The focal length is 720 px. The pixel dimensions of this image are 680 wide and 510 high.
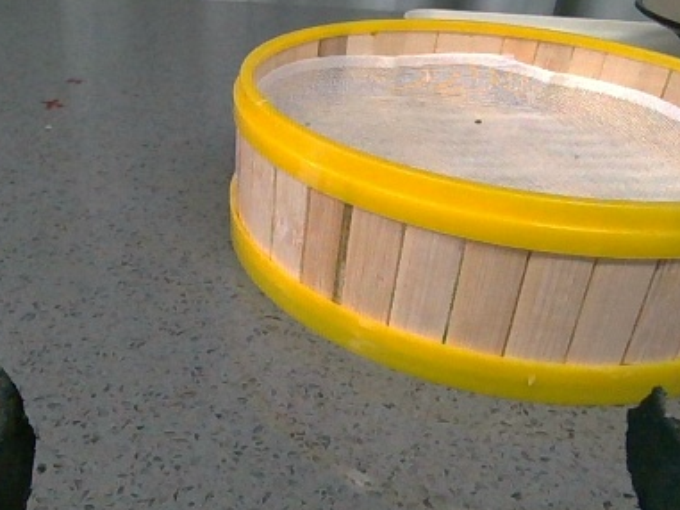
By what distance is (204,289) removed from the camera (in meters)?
0.261

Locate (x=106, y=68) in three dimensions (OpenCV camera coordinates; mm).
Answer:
(-167, -133, 496)

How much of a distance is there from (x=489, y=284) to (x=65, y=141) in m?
0.262

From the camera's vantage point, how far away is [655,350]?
22.3 centimetres

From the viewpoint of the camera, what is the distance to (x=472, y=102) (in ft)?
1.256

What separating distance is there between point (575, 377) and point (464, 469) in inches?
1.90

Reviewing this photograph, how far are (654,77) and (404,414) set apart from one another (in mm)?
235

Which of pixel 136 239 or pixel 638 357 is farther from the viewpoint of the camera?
pixel 136 239

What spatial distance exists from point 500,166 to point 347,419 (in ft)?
0.500

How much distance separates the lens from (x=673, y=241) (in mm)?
202

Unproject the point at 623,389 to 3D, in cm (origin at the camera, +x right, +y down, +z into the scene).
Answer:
(8.6, 4.1, 22.6)

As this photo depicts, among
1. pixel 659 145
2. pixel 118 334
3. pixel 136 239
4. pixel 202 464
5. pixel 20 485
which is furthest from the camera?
pixel 659 145

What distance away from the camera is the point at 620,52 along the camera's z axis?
0.368 m

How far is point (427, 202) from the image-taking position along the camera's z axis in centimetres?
20.2

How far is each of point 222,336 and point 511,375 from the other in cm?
9.3

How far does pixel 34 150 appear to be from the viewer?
35.8 centimetres

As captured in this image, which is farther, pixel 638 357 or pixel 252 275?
pixel 252 275

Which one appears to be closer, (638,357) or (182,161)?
(638,357)

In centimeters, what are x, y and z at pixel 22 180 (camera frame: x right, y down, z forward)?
(-15.2, -3.6, 32.7)

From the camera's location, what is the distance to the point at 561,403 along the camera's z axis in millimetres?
225

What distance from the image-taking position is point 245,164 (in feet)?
0.845

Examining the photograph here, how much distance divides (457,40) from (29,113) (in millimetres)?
247

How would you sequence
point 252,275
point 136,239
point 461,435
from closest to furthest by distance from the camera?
1. point 461,435
2. point 252,275
3. point 136,239
